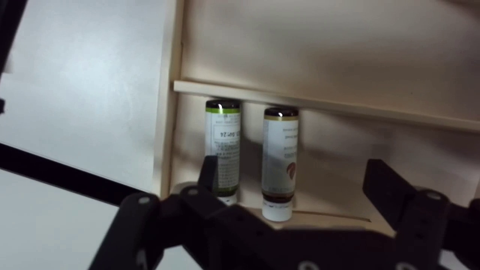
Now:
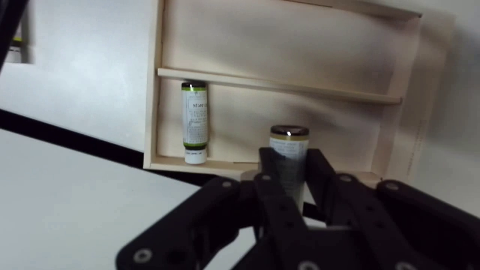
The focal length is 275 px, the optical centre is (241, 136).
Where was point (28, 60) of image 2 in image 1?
[8, 69]
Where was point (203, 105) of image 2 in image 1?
[234, 133]
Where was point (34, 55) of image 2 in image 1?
[14, 61]
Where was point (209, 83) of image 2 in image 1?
[243, 102]
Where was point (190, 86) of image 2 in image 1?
[219, 106]
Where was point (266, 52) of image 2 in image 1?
[324, 60]
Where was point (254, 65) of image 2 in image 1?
[307, 78]
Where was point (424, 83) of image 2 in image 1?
out of view
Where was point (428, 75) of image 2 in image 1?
out of view
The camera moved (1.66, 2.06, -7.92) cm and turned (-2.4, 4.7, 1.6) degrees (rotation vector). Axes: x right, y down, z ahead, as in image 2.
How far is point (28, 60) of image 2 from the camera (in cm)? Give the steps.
Same point in image 1: (8, 69)
Lens distortion: small
With the camera's turn undone = (8, 69) rotated by (2.4, -4.7, -1.6) degrees = (-39, 58)
Shift in x = -39 - 28 = -67 px
Pixels from centre = -39 - 241 = -280 px
Depth = (focal length × move right - pixels from centre × move ahead) / shift = (275 × 1.66 - (-280) × (-7.92)) / (-67) = (456.5 - 2217.6) / (-67) = -1761.1 / (-67) = 26.3 cm
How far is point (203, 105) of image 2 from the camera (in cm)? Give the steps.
Same point in image 1: (234, 133)
Lens distortion: small
With the camera's turn undone = (234, 133) rotated by (2.4, -4.7, -1.6) degrees = (211, 122)
Shift in y = 122 - 105 = 17 px
Pixels from centre = 122 - 136 = -14 px
Depth = (focal length × move down - pixels from centre × move ahead) / shift = (275 × 2.06 - (-14) × (-7.92)) / 17 = (566.5 - 110.88) / 17 = 455.62 / 17 = 26.8 cm
